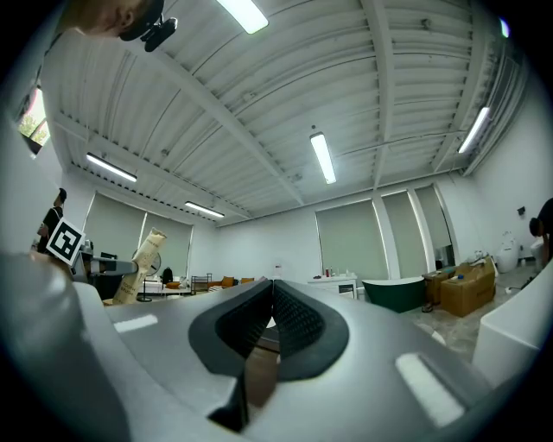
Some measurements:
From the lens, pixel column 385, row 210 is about 3.30 m away.
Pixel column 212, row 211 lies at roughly 4.33 m from the camera.
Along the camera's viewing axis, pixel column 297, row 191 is 4.01 m out.
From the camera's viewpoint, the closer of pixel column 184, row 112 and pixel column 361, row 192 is pixel column 184, row 112.
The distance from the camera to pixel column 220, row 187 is 3.75 m.
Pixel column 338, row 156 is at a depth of 2.37 m.
